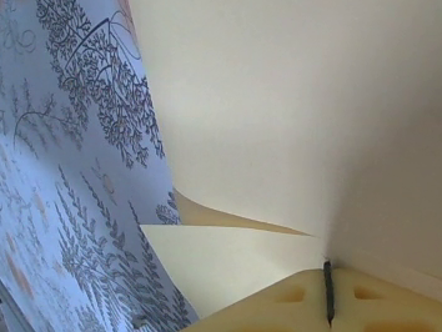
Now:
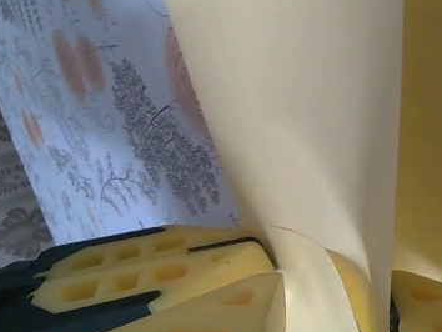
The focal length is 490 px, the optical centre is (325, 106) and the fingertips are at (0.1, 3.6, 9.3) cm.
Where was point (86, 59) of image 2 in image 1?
out of view
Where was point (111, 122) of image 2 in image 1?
[31, 40]
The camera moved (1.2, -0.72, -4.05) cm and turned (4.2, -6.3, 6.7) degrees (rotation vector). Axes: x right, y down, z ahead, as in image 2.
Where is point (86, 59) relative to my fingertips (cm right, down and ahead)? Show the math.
Match in image 1: out of view, so can't triangulate
Depth by eye ~ 23.6 cm
Right of the camera = (x - centre x) * depth / focal length = (86 - 325) * 23.6 / 490 = -11.5 cm
Down from the camera = (y - centre y) * depth / focal length = (59 - 106) * 23.6 / 490 = -2.3 cm
Offset = (right, down, depth) - fingertips = (-11.5, -2.3, 23.6) - (0.1, 3.6, 9.3) = (-11.6, -5.9, 14.3) cm
Would the fingertips close on that exact spot? no
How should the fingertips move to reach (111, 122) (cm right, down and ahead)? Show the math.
Match in image 1: (31, 40)
Lens distortion: small
Corrected for the turn = (31, 40) rotated by (-4.2, 6.3, -6.7) degrees = (98, 108)
Shift in y = 108 - 122 = -14 px
Pixels from centre = 108 - 106 = 2 px
Depth = (focal length * move down - pixels from centre * move ahead) / shift = (490 * (-0.72) - 2 * (-4.05)) / (-14) = (-352.8 - (-8.1)) / (-14) = -344.7 / (-14) = 24.6 cm
Right of the camera = (x - centre x) * depth / focal length = (111 - 325) * 24.6 / 490 = -10.7 cm
Down from the camera = (y - centre y) * depth / focal length = (122 - 106) * 24.6 / 490 = 0.8 cm
Offset = (right, down, depth) - fingertips = (-10.7, 0.8, 24.6) - (0.1, 3.6, 9.3) = (-10.8, -2.8, 15.3) cm
Would the fingertips close on that exact spot? no
